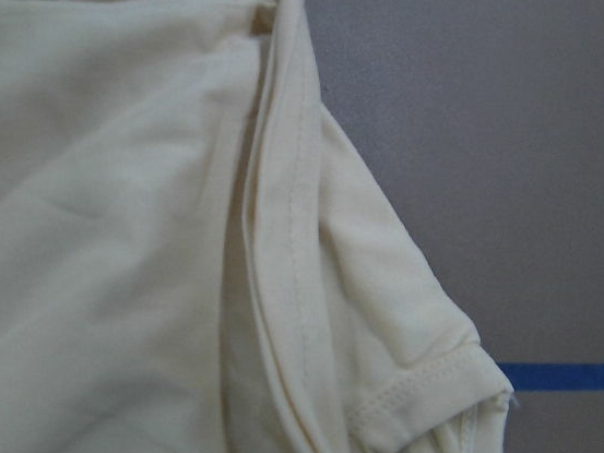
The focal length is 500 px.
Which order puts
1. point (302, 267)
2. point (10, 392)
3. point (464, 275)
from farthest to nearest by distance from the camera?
point (464, 275)
point (302, 267)
point (10, 392)

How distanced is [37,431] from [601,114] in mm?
247

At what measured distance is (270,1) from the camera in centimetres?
18.5

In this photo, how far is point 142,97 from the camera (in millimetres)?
168

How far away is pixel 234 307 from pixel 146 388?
34 mm

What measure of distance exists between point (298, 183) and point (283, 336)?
2.00 inches

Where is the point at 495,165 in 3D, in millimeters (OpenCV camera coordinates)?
(79, -25, 205)

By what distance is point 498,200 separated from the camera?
0.658 ft

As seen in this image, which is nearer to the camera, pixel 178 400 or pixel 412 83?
pixel 178 400

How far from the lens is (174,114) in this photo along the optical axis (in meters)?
0.17

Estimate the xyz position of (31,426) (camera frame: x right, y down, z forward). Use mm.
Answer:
(-72, 53, 136)

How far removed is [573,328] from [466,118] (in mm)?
94

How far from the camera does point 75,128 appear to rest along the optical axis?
162 millimetres

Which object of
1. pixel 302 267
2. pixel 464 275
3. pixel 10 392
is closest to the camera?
pixel 10 392

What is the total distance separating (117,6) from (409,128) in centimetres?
11.3

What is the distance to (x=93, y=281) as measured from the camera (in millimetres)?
149

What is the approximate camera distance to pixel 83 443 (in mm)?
142

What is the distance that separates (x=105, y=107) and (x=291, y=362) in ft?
0.33

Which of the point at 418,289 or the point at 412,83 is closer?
the point at 418,289

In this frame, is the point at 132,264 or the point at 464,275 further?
the point at 464,275

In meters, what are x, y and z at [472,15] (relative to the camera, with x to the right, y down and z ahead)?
(0.076, -0.094, 0.222)

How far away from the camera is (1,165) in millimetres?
155

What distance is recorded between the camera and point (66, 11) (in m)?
0.17
